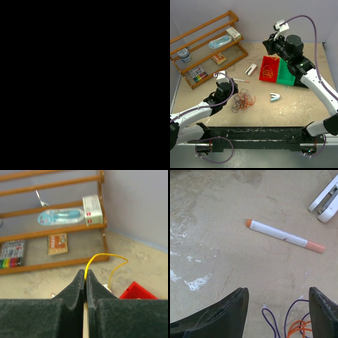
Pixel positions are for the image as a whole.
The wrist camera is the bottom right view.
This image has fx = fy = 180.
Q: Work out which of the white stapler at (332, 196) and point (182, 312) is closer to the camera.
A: point (182, 312)
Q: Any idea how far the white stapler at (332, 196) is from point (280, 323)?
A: 21.4 cm
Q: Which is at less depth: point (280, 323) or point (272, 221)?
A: point (280, 323)
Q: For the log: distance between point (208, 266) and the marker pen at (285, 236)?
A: 11.2 cm
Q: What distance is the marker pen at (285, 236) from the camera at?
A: 26.0 cm
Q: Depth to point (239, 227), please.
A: 26.3 cm
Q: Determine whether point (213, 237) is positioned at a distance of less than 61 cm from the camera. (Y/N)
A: Y
